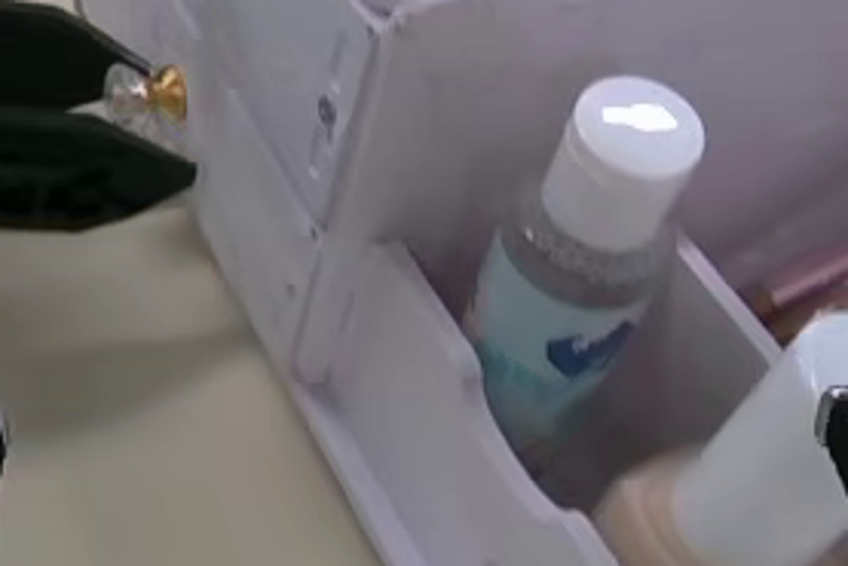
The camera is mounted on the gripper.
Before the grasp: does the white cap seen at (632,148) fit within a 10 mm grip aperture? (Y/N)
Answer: N.
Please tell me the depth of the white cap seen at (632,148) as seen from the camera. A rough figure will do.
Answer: Roughly 198 mm.
